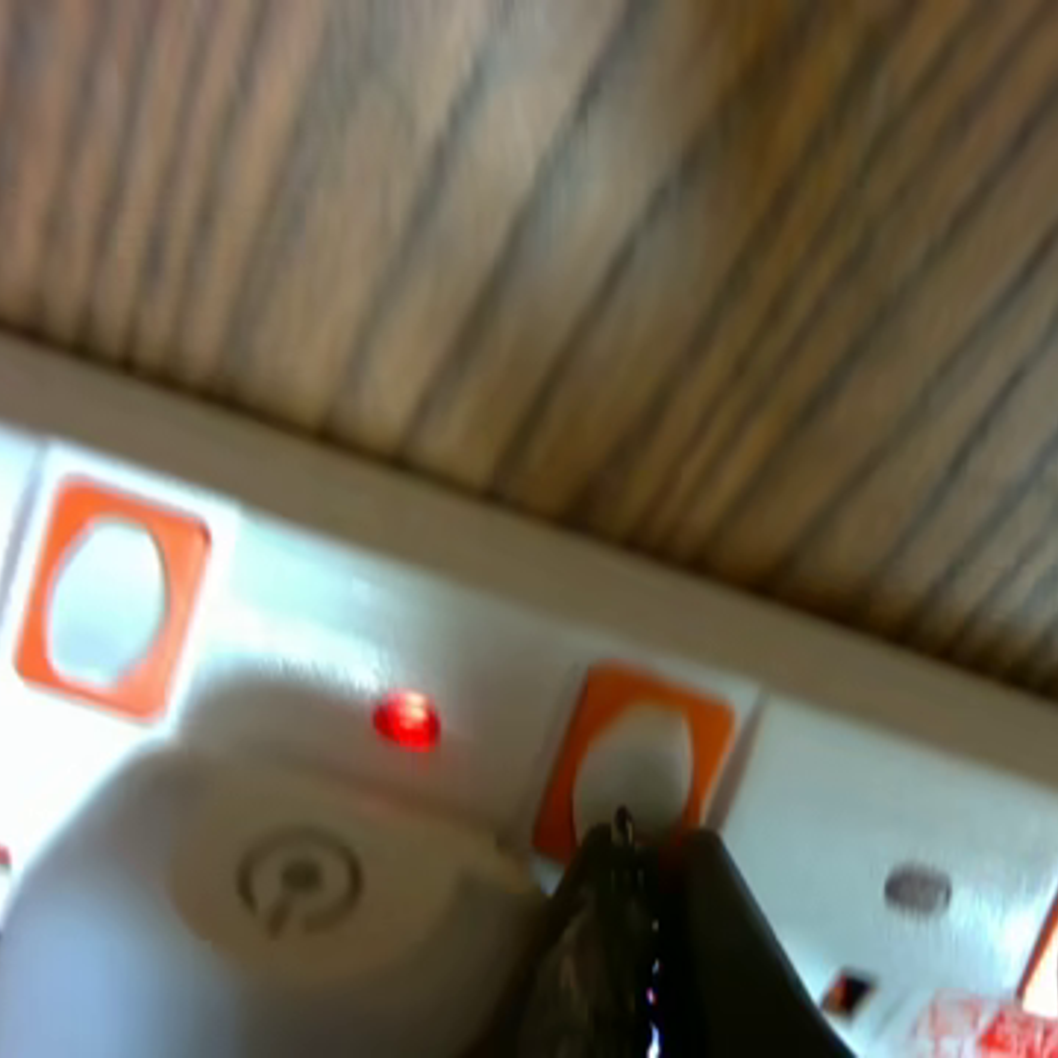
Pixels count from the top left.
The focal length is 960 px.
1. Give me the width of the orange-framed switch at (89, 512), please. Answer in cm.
Approximately 1.5 centimetres.
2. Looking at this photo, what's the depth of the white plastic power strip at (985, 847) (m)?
Roughly 0.096 metres from the viewpoint.
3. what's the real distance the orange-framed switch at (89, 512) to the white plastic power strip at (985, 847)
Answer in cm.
Just about 9.4 centimetres.
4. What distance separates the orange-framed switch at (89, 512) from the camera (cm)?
About 9.0 centimetres from the camera.
